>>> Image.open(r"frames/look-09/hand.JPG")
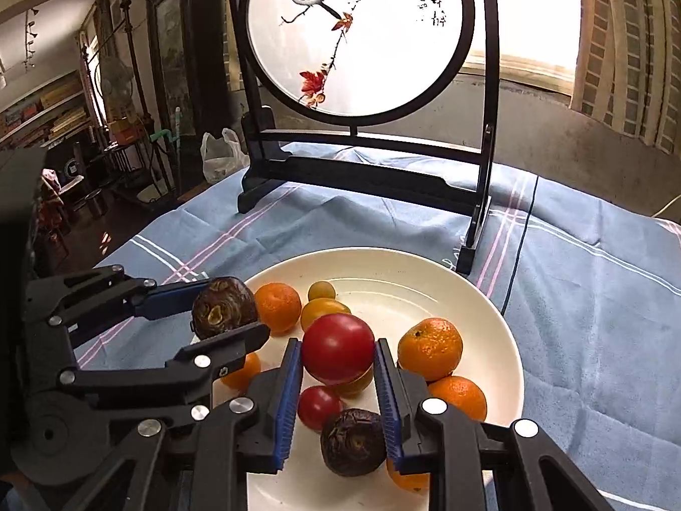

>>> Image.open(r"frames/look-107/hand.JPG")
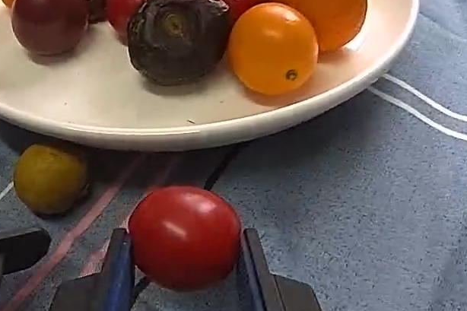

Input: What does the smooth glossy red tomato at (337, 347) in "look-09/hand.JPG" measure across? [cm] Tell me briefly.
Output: Somewhere near 2.7 cm.
